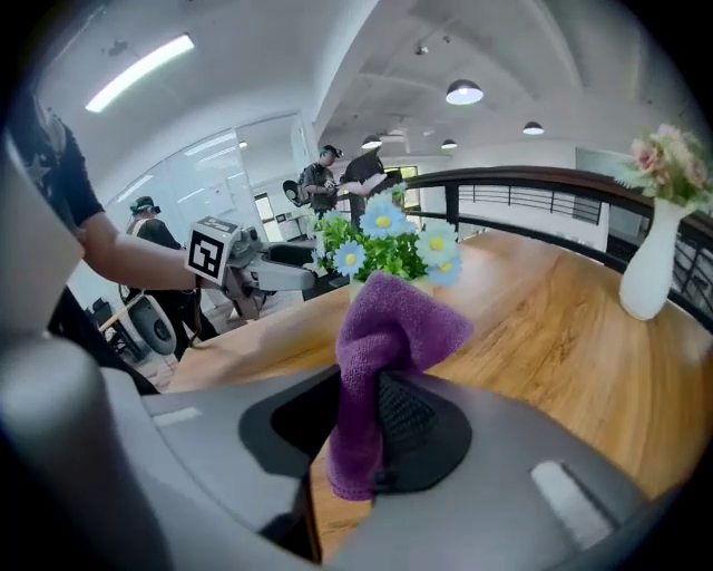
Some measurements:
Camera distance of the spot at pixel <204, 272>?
Close to 6.9 in.
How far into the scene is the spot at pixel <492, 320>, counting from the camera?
About 8.0 in from the camera.
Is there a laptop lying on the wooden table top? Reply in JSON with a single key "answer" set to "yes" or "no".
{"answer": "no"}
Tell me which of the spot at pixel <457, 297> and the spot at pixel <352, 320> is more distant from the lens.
The spot at pixel <457, 297> is further.
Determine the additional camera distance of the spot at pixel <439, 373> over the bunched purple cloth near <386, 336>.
2.6 in farther.
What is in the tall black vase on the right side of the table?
The tall vase on the right is white, not black, and it holds pink and pale flowers.
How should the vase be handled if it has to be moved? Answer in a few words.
Grip its body gently, keep upright
